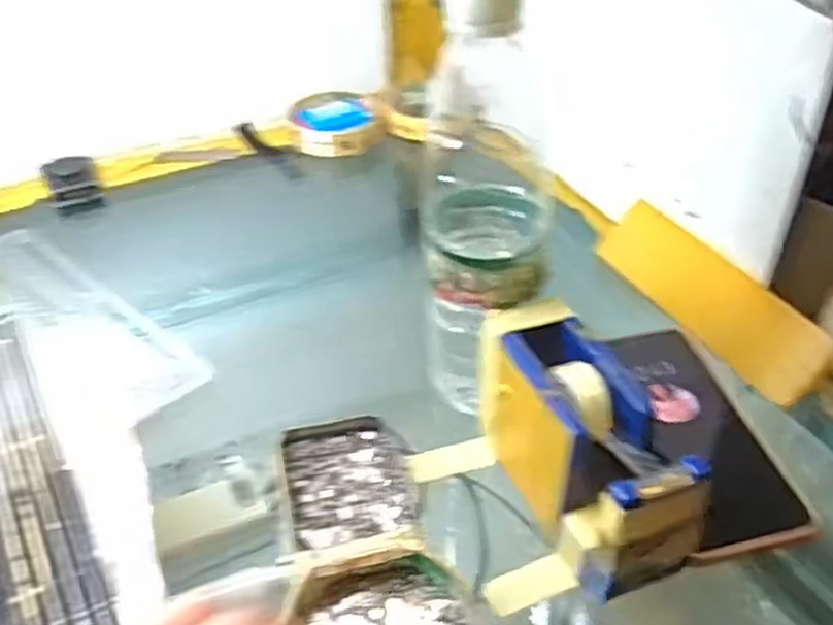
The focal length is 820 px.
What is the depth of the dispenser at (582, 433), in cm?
39.1
